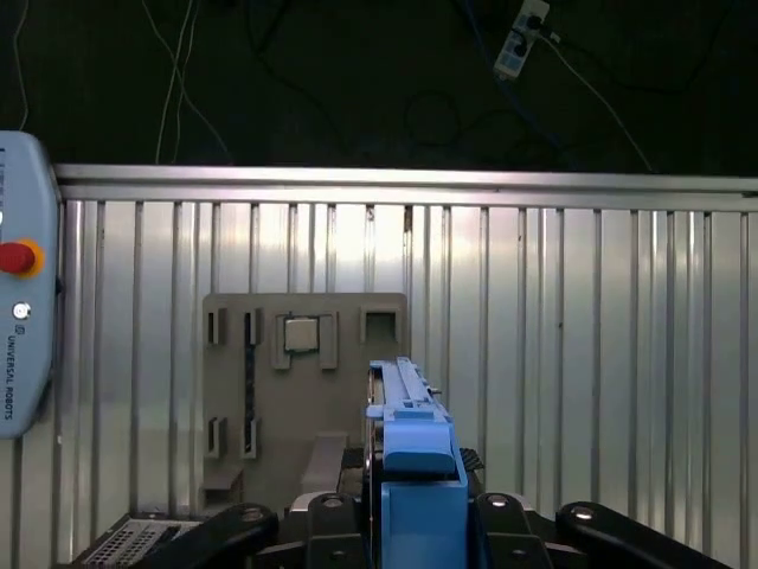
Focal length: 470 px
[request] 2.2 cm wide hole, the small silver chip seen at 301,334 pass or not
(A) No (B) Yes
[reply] A
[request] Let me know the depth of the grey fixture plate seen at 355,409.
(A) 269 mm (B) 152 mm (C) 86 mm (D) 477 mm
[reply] D
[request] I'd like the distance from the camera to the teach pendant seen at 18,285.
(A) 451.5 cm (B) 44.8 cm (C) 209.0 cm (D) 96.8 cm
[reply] B
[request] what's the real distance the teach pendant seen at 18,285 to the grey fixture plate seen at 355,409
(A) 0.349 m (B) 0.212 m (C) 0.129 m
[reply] A
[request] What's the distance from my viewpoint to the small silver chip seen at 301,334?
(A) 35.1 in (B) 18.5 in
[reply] B
